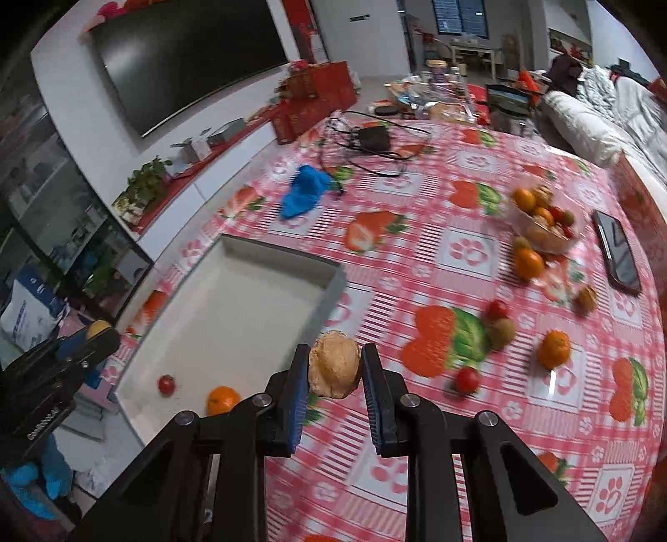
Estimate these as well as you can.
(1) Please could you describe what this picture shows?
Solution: A black gripper holds a tan object above a table with a red-and-white patterned cloth, on which there are a shallow tray, fruit, a bowl and a phone, with a living space behind.
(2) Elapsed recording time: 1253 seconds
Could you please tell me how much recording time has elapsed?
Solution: The elapsed recording time is 1253 seconds.
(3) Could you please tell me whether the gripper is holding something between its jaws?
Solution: Yes, the gripper is holding a rough, tan-coloured object between its jaws.
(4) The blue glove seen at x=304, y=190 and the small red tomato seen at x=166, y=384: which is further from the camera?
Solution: the blue glove
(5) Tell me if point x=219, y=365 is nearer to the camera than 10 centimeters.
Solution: no
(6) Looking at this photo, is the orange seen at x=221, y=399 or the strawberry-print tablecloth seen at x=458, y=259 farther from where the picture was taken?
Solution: the strawberry-print tablecloth
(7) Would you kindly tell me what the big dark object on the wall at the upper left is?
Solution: It is a large flat-screen television.
